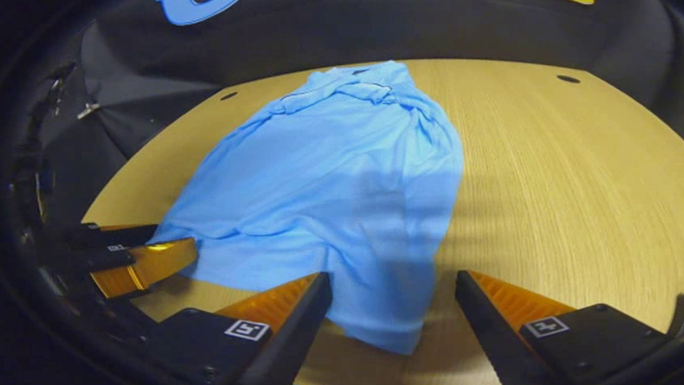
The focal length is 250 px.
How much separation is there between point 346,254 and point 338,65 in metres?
0.652

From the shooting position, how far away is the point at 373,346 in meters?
0.131

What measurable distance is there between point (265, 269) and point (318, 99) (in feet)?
1.191

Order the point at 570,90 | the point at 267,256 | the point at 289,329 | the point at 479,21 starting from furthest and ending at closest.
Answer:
the point at 479,21
the point at 570,90
the point at 267,256
the point at 289,329

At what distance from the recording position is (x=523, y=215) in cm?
16.2

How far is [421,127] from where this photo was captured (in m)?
0.280

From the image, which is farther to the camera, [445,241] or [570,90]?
[570,90]

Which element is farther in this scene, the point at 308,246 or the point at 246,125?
the point at 246,125

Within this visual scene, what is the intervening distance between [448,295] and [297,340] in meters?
0.110

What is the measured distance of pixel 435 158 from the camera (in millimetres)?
237

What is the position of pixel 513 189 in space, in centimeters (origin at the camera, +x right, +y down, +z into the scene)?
(15.6, -0.3, 18.2)

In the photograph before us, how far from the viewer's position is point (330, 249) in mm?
192

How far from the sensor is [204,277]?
202mm

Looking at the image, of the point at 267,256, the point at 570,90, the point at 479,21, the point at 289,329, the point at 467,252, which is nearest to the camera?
the point at 289,329

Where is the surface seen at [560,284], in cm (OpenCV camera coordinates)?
(15.7, 8.2, 10.9)

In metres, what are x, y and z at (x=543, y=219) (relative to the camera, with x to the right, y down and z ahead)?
(0.169, 0.027, 0.152)

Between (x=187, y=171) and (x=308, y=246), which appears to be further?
(x=187, y=171)

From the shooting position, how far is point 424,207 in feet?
0.651

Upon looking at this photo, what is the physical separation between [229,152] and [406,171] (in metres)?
0.288

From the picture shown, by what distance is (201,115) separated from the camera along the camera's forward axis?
61.3 cm

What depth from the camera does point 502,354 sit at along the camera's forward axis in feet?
0.189

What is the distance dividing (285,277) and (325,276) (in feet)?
0.167

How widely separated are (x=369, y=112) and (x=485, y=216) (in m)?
0.245
